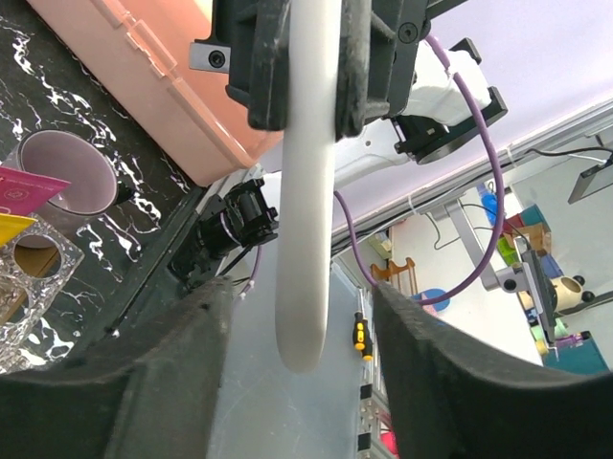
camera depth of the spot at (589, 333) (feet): 8
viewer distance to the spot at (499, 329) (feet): 9
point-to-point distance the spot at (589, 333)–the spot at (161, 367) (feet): 10
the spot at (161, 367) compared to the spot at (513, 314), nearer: spot at (161, 367)
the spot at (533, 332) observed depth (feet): 8
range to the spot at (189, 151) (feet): 2
